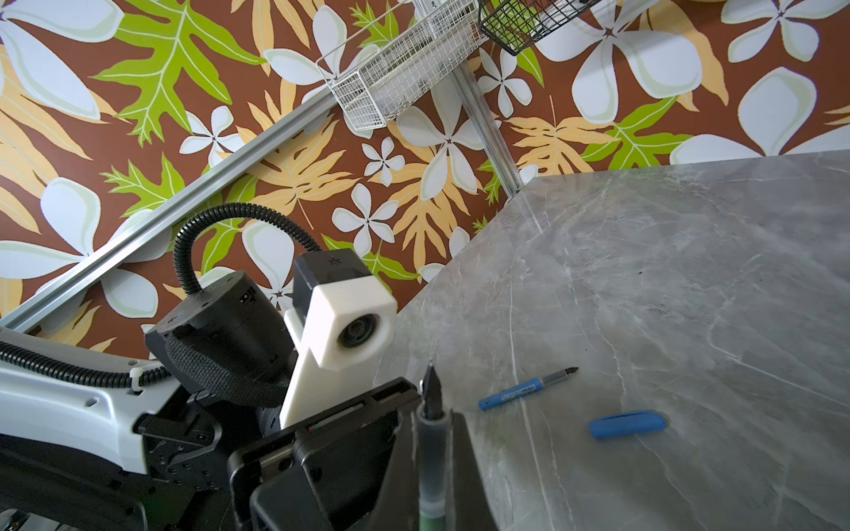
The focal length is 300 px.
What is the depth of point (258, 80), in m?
0.536
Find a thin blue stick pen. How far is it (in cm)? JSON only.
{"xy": [532, 386], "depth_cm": 34.1}
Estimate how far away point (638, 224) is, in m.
0.437
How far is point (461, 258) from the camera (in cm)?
67.4
